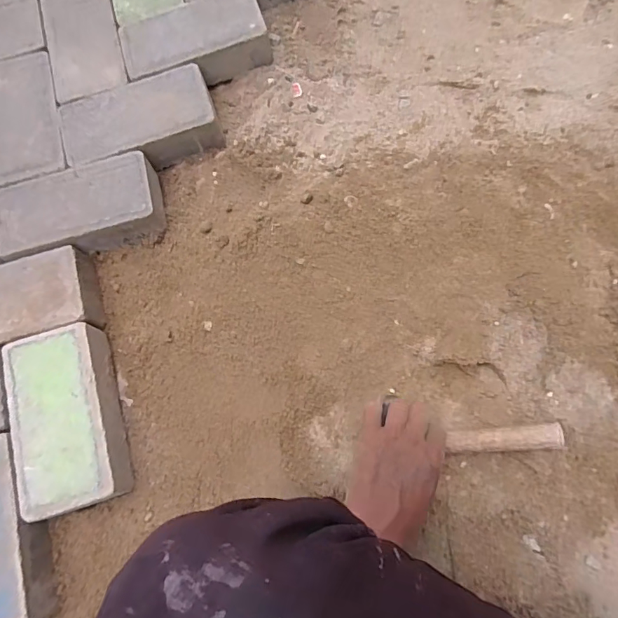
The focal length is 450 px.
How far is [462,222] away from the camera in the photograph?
60.3 centimetres

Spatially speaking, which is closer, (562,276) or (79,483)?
(79,483)

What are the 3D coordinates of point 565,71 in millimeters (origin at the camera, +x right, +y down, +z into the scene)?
(377, -351, 669)

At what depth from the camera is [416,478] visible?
0.44 meters

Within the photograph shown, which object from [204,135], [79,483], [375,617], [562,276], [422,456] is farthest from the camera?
[204,135]

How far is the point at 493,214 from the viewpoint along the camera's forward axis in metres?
0.61

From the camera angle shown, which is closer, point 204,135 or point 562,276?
point 562,276

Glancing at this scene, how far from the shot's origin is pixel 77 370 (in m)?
0.54

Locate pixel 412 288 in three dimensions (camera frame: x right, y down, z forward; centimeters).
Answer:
(13.3, -2.7, 58.4)

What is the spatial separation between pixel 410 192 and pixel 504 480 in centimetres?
37.9

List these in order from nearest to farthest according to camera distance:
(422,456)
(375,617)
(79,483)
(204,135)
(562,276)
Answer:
1. (375,617)
2. (422,456)
3. (79,483)
4. (562,276)
5. (204,135)

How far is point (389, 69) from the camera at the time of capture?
0.69 m

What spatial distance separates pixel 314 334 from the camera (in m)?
0.58

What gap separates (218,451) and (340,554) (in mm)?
396

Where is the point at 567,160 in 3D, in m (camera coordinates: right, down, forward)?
(0.357, -0.205, 0.626)

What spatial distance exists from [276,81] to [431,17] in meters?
0.27

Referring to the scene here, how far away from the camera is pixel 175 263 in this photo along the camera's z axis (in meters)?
0.62

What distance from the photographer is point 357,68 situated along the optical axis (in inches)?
27.20

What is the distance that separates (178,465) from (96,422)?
0.11m

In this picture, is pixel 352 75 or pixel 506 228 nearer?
pixel 506 228

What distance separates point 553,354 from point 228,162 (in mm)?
504

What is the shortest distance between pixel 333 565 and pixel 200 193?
569mm

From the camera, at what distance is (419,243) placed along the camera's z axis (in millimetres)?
597
